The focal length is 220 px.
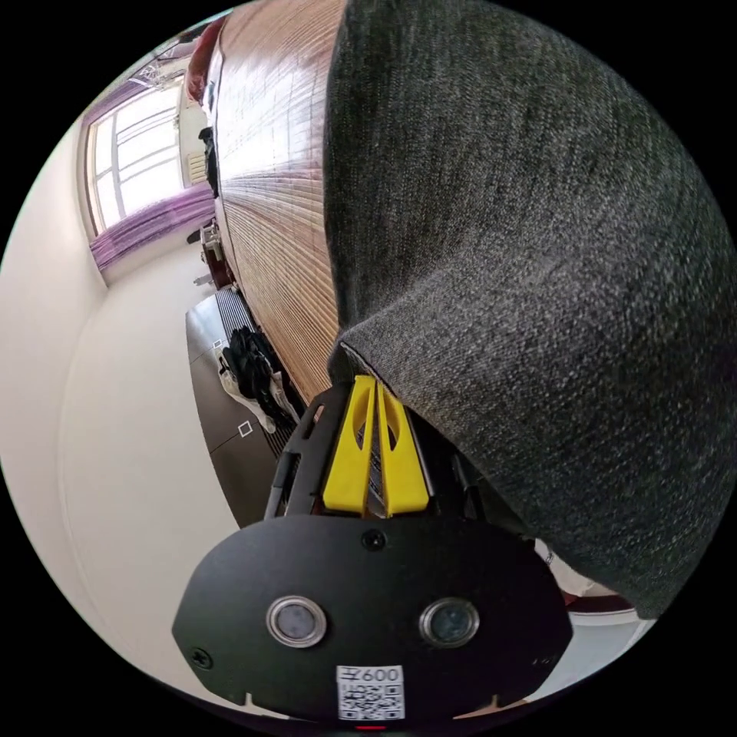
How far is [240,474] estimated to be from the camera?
112.8cm

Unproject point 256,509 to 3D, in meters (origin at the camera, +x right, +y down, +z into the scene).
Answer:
(-0.690, 0.800, 1.036)

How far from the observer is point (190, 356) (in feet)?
5.050

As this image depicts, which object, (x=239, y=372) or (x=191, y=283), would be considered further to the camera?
(x=191, y=283)

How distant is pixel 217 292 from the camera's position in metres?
1.985

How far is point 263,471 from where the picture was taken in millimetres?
1153

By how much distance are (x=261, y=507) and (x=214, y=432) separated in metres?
0.613

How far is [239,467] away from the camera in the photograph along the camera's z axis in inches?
45.21

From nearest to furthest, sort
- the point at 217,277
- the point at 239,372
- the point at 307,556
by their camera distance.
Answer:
1. the point at 307,556
2. the point at 239,372
3. the point at 217,277

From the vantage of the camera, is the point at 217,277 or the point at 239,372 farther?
the point at 217,277

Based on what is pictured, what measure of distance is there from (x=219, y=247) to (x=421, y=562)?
272.7 centimetres

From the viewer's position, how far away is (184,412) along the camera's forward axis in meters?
1.287

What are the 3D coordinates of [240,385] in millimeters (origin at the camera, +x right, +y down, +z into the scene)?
(-580, 43, 858)

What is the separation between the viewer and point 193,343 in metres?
1.612

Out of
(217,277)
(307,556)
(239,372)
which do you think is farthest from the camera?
(217,277)

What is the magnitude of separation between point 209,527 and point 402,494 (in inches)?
64.51

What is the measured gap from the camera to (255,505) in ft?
3.439

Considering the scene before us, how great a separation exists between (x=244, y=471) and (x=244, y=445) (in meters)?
0.171

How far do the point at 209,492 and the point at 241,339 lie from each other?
1.028m

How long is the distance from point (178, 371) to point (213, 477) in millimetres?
1028

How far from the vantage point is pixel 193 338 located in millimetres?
1642

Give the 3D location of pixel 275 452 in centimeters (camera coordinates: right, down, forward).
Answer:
(-59.3, 47.8, 121.8)
